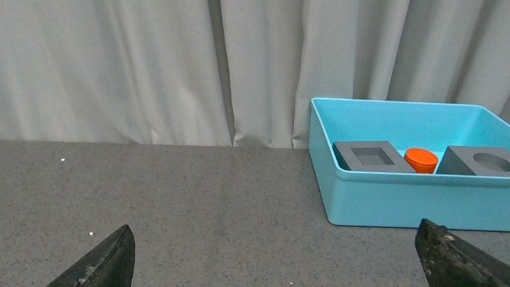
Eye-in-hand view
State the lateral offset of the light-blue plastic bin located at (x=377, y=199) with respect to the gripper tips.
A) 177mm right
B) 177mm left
A
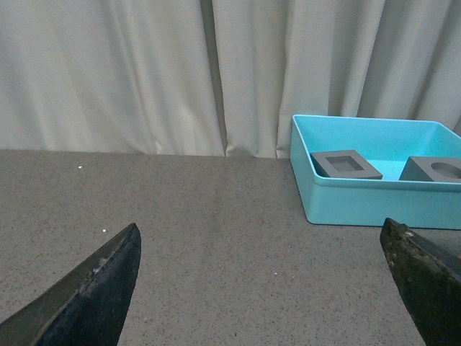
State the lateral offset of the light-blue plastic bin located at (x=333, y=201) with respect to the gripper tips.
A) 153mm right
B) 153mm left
A
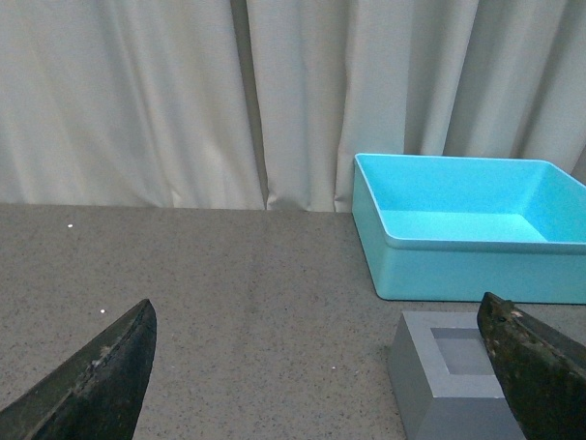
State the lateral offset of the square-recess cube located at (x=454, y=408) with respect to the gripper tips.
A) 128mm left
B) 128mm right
B
